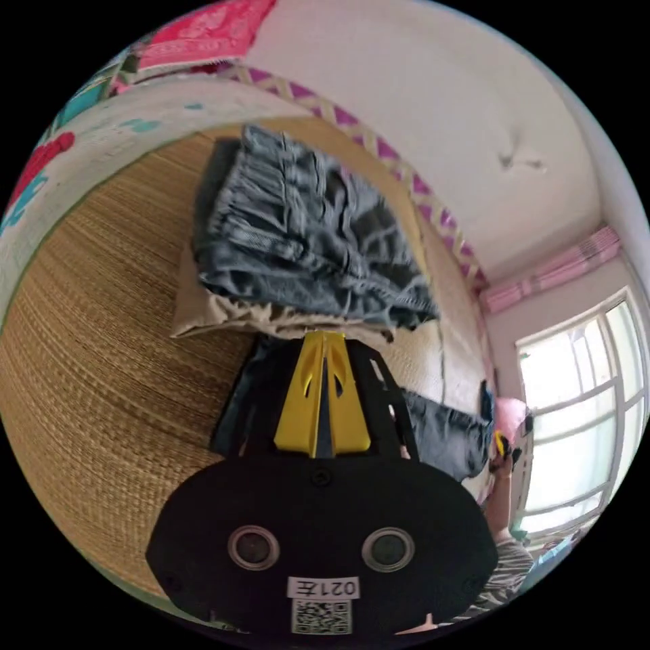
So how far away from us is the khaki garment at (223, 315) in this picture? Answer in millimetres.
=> Around 179 mm
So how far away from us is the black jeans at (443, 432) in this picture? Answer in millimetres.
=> Around 422 mm
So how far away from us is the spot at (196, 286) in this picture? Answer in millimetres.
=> Around 165 mm
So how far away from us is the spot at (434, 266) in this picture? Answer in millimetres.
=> Around 856 mm
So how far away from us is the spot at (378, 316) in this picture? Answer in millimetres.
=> Around 273 mm
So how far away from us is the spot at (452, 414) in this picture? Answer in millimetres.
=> Around 473 mm
